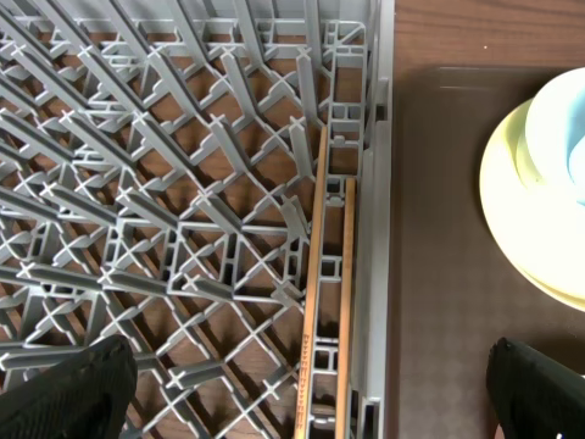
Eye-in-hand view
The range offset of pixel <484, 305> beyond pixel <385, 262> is 3.1 inches.
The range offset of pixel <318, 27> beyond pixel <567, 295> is 1.7 inches.
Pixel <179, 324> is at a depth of 12.1 inches.
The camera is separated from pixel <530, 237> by 11.9 inches.
